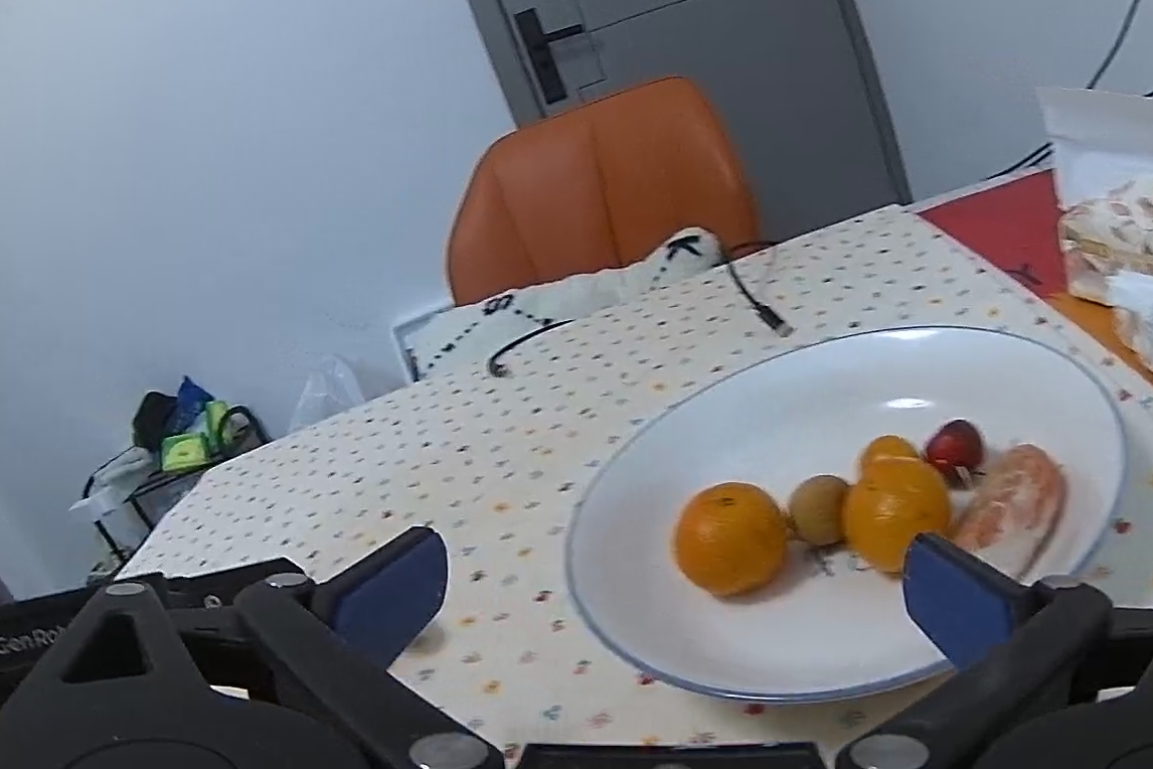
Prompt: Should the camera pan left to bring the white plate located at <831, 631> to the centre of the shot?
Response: No.

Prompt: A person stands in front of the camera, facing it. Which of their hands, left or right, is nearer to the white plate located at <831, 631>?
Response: Left.

